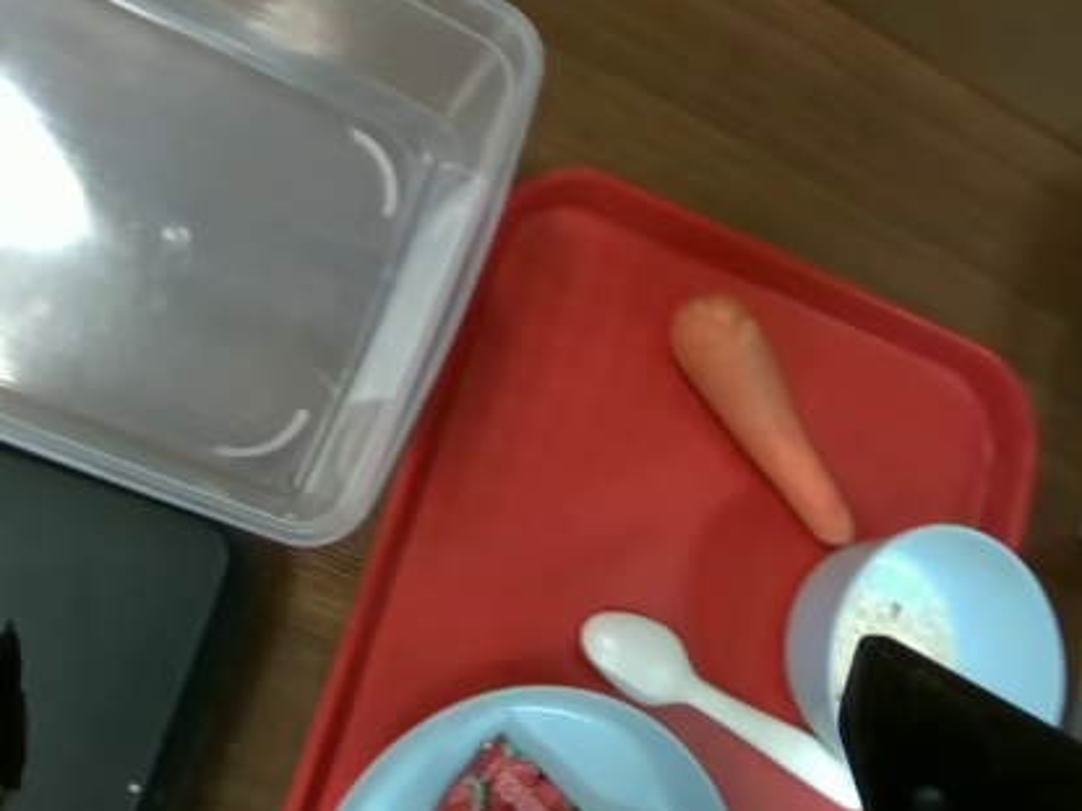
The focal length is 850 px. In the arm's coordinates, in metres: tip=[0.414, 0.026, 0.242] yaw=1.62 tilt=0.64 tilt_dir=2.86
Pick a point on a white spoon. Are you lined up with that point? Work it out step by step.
White spoon: at (637, 653)
Going straight down, the gripper lands at: (287, 549)
Error right in the image ≈ 0.145 m
Error up in the image ≈ -0.043 m
Image right, in the arm's axes = (cos(yaw), sin(yaw)) = (cos(1.62), sin(1.62)) = (-0.049, 0.999)
Image up, in the arm's axes = (-sin(yaw), cos(yaw)) = (-0.999, -0.049)
Move = error right · image right + error up · image up = 0.145 · (-0.049, 0.999) + (-0.043) · (-0.999, -0.049) = (0.036, 0.147) m
Target = tip + move = (0.414, 0.026) + (0.036, 0.147) = (0.450, 0.173) m
Length of the move = √(0.036² + 0.147²) = 0.151 m
Lined up (within 0.02 m)? 0.151 ≥ 0.02, so no
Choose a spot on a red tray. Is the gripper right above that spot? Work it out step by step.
Red tray: at (580, 507)
Going straight down, the gripper lands at: (287, 549)
Error right in the image ≈ 0.125 m
Error up in the image ≈ 0.018 m
Image right, in the arm's axes = (cos(yaw), sin(yaw)) = (cos(1.62), sin(1.62)) = (-0.049, 0.999)
Image up, in the arm's axes = (-sin(yaw), cos(yaw)) = (-0.999, -0.049)
Move = error right · image right + error up · image up = 0.125 · (-0.049, 0.999) + 0.018 · (-0.999, -0.049) = (-0.024, 0.124) m
Target = tip + move = (0.414, 0.026) + (-0.024, 0.124) = (0.390, 0.150) m
Length of the move = √((-0.024)² + 0.124²) = 0.126 m
Lined up (within 0.02 m)? 0.126 ≥ 0.02, so no
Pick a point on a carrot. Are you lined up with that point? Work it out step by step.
Carrot: at (718, 342)
Going straight down, the gripper lands at: (287, 549)
Error right in the image ≈ 0.173 m
Error up in the image ≈ 0.087 m
Image right, in the arm's axes = (cos(yaw), sin(yaw)) = (cos(1.62), sin(1.62)) = (-0.049, 0.999)
Image up, in the arm's axes = (-sin(yaw), cos(yaw)) = (-0.999, -0.049)
Move = error right · image right + error up · image up = 0.173 · (-0.049, 0.999) + 0.087 · (-0.999, -0.049) = (-0.095, 0.169) m
Target = tip + move = (0.414, 0.026) + (-0.095, 0.169) = (0.319, 0.195) m
Length of the move = √((-0.095)² + 0.169²) = 0.194 m
Lined up (within 0.02 m)? 0.194 ≥ 0.02, so no
